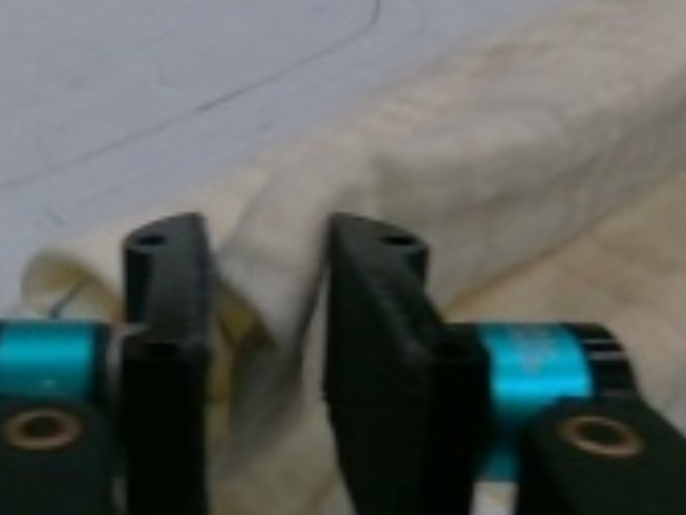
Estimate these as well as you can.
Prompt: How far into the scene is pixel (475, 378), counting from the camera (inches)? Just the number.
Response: 3.1

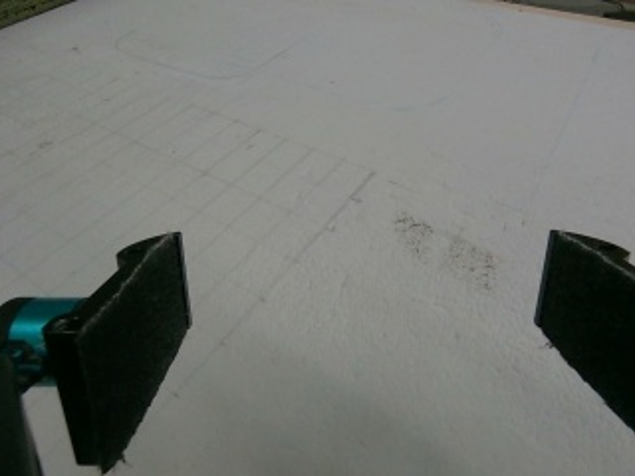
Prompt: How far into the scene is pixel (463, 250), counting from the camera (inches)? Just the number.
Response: 7.4

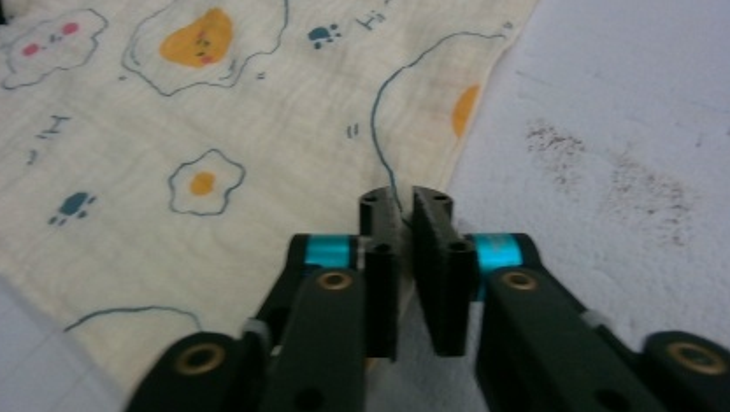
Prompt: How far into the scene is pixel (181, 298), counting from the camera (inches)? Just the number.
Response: 4.5

